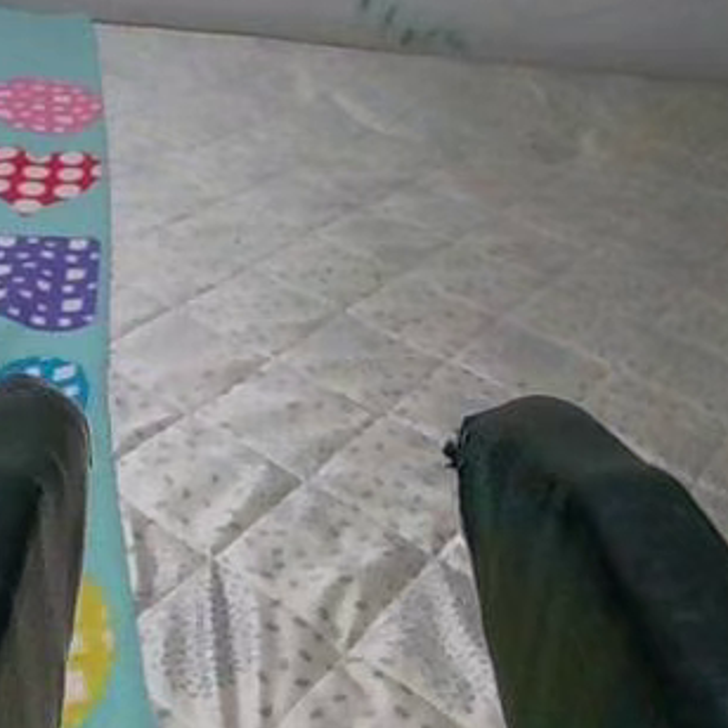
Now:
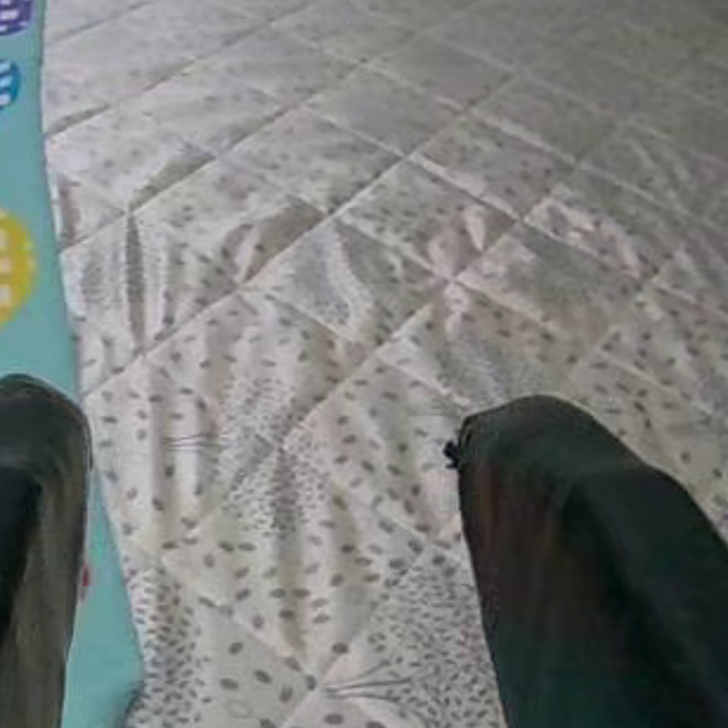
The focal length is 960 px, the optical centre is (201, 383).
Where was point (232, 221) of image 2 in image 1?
[328, 566]
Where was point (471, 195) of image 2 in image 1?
hidden
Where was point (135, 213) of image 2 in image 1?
[219, 558]
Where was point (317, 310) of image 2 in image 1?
[436, 691]
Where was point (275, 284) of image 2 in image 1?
[383, 654]
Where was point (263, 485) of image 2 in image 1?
out of view
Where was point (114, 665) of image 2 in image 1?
out of view
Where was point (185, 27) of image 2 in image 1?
[257, 315]
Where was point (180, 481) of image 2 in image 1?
out of view
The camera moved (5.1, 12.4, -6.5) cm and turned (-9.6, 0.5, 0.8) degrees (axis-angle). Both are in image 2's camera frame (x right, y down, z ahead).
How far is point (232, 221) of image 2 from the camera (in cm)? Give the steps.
Same point in image 1: (328, 566)
Lens distortion: small
Corrected for the turn = (328, 566) rotated by (9.6, -0.5, -0.8) degrees = (319, 401)
Parallax in y = 401 - 221 = 180 px
Pixels from centre = 401 - 383 = 18 px
Depth = (focal length * move down - pixels from centre * move ahead) / parallax = (960 * 12.4 - 18 * (-6.5)) / 180 = (11904 - (-117)) / 180 = 12021 / 180 = 66.8 cm
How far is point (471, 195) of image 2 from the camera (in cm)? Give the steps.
Same point in image 1: hidden, so can't triangulate
Depth ≈ 71.4 cm
